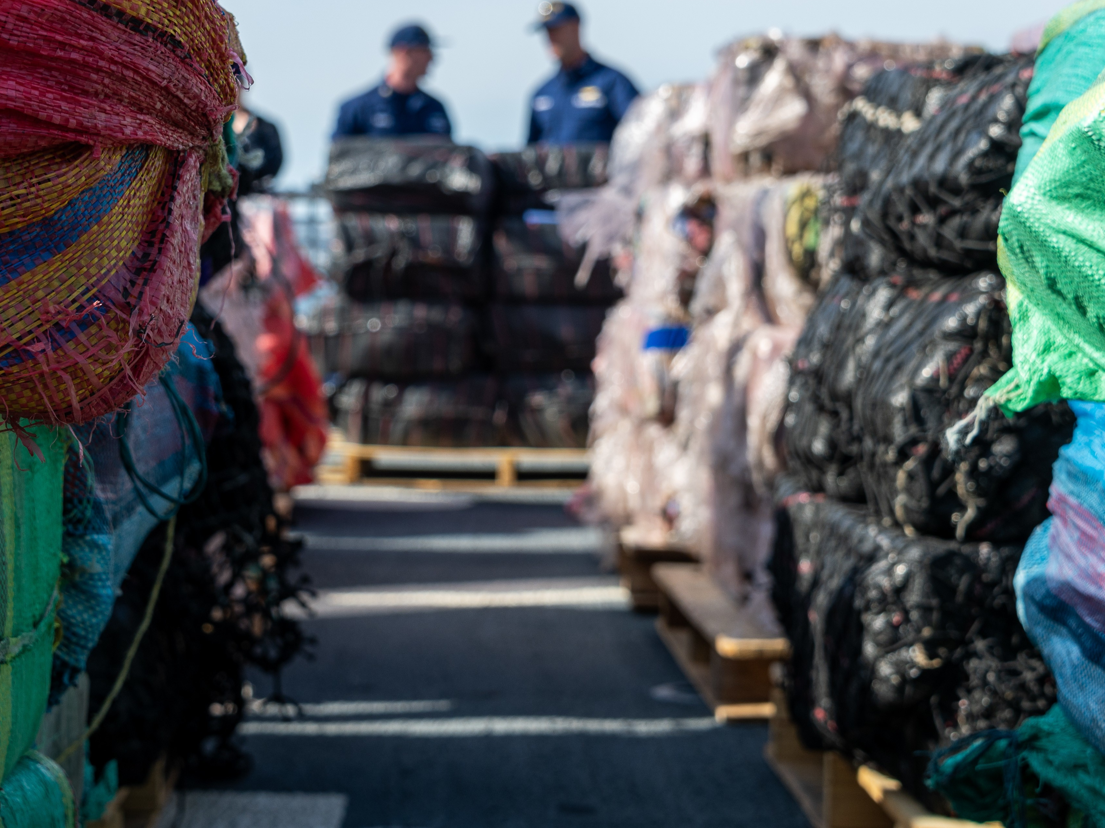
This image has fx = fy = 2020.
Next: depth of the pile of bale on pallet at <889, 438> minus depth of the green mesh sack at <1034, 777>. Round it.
46cm
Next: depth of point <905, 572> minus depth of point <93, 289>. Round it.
111cm
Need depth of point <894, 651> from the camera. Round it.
326cm
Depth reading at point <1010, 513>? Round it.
318cm
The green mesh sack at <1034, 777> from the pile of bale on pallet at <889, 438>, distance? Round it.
65cm
